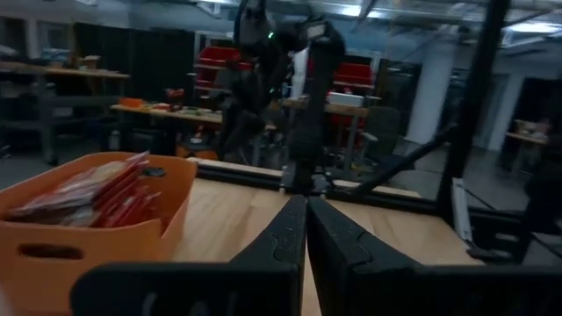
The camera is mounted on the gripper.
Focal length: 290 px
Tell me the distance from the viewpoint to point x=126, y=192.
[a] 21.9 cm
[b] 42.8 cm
[b]

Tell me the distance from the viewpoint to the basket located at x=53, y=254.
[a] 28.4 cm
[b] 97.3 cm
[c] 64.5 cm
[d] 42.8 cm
[a]

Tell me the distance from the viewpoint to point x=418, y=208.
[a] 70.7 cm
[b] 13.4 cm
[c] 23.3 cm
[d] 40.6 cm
[a]

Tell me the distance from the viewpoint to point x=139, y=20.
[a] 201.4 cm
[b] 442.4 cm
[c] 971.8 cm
[b]

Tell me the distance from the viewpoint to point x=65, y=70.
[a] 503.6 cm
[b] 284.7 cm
[b]

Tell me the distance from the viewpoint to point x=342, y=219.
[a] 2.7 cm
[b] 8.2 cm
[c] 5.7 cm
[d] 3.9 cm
[b]

